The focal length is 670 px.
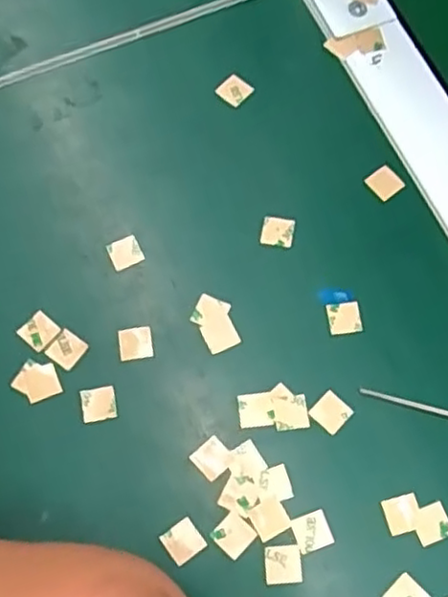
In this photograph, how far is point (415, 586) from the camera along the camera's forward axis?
10.81 inches

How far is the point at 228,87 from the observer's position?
0.371 meters

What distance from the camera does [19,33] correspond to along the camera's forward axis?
0.382 m

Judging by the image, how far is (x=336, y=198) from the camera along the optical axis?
0.348 metres

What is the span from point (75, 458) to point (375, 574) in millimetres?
142

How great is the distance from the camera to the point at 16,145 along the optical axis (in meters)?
0.363

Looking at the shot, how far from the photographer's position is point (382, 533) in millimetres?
284

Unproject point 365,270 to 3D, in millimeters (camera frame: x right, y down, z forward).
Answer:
(71, -14, 335)

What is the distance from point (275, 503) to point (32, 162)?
0.701 feet

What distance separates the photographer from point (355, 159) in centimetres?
35.3

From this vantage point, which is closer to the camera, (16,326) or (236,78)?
(16,326)

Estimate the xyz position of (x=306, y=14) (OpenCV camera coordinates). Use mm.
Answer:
(47, -159, 392)

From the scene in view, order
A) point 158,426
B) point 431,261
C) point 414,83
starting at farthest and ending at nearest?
point 414,83 > point 431,261 > point 158,426

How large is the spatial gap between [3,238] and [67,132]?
6.6 cm

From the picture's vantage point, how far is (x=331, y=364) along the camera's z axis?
31.3 cm

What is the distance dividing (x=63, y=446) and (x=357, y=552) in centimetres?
13.9

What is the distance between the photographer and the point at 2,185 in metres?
0.357

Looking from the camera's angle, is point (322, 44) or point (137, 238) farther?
point (322, 44)

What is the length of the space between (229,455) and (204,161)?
6.06 inches

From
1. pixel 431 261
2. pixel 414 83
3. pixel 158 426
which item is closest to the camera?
pixel 158 426

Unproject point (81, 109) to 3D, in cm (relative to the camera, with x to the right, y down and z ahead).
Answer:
(-7.5, -9.9, 36.8)

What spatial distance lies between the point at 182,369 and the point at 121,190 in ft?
0.322
